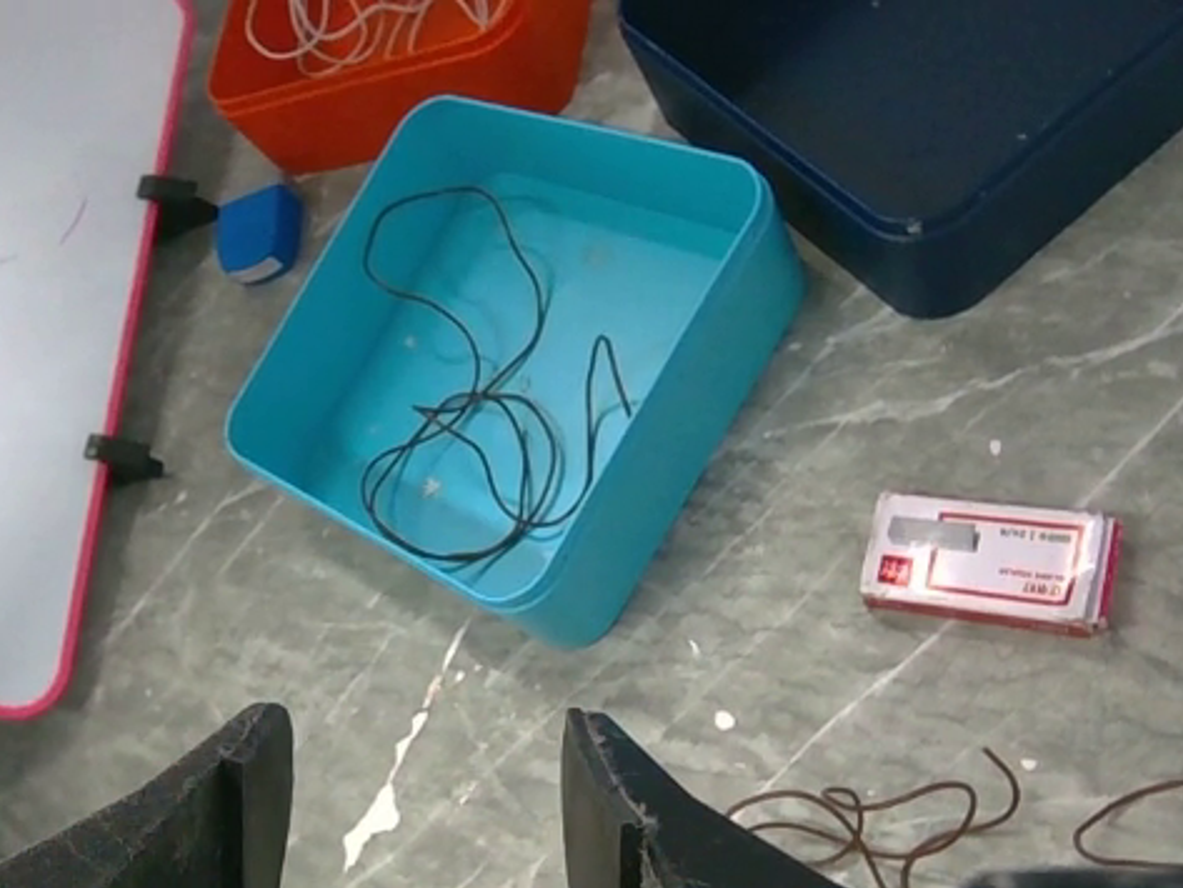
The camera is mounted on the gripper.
With respect to the teal bin located at (x=436, y=449), is the small red-and-white packet on the right or the left as seen in the photo?
right
Would the gripper, opening to 9 cm, be too small for the small red-and-white packet?
no
